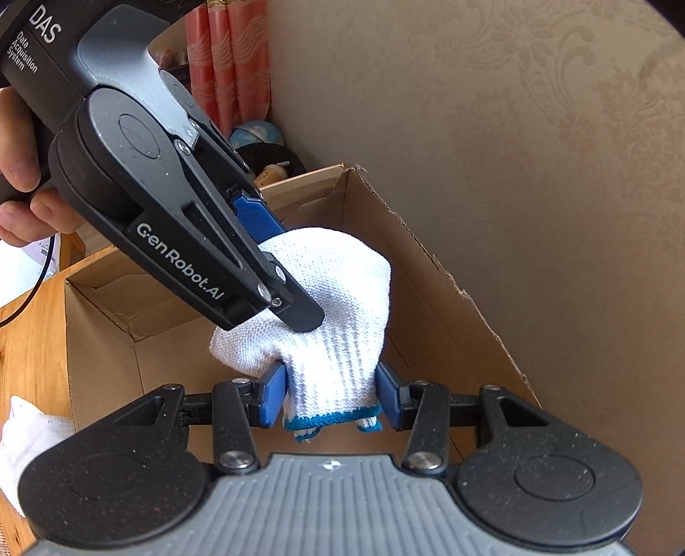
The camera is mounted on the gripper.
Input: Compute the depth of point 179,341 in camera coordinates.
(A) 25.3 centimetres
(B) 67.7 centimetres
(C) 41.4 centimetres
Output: A
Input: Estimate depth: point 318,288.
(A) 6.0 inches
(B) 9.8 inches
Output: A
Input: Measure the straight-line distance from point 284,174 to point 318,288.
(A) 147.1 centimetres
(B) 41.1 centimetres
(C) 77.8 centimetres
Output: C
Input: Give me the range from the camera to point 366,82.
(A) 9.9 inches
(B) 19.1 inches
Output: B
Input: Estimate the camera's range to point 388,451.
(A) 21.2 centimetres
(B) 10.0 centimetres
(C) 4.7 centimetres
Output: A
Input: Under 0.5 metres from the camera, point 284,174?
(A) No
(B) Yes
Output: A
